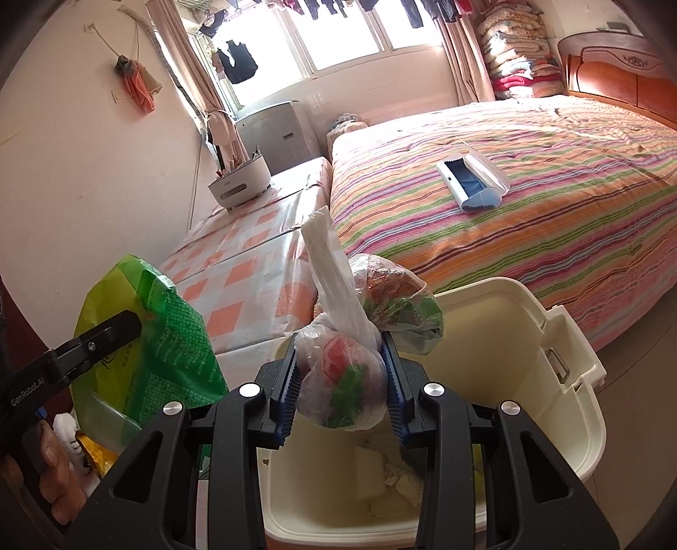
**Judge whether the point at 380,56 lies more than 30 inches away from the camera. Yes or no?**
Yes.

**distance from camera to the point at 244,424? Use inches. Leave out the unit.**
2.4

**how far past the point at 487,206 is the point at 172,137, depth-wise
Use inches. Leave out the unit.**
31.9

